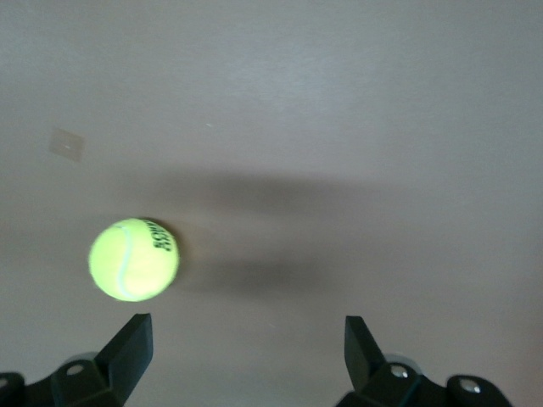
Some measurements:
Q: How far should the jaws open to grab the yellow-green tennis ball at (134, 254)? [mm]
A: about 67 mm
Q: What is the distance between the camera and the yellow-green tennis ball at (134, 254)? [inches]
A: about 10.0 in
